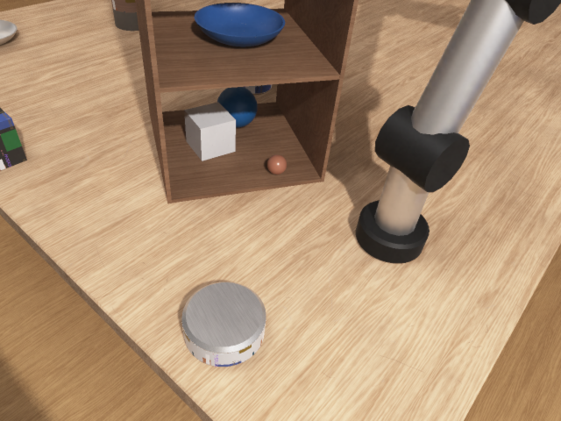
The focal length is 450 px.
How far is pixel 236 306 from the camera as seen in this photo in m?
0.466

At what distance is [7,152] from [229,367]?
1.456ft

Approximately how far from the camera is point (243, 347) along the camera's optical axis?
43.7cm

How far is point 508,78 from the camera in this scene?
1.006 metres

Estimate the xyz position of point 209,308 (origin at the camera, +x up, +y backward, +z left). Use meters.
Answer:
(-0.100, -0.462, 0.072)

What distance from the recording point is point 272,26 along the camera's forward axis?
631mm

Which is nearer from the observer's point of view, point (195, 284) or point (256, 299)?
point (256, 299)

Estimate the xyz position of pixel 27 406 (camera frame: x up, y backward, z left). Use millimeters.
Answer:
(-469, -1088, 605)

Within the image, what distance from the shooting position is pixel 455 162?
1.615 feet

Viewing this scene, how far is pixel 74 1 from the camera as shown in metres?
1.121

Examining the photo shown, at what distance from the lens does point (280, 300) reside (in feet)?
1.703

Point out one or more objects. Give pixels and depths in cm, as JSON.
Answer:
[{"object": "can", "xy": [223, 324], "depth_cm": 45.0}, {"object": "block", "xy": [210, 131], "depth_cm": 66.1}, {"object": "ball", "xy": [239, 104], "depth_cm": 71.4}]

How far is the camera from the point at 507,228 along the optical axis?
0.641 metres

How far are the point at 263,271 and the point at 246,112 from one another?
289 mm

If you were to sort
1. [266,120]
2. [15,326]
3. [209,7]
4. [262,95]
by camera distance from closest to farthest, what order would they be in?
[209,7] → [266,120] → [262,95] → [15,326]

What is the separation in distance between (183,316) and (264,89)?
52.4 cm

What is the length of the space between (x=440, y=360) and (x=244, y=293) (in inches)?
8.64
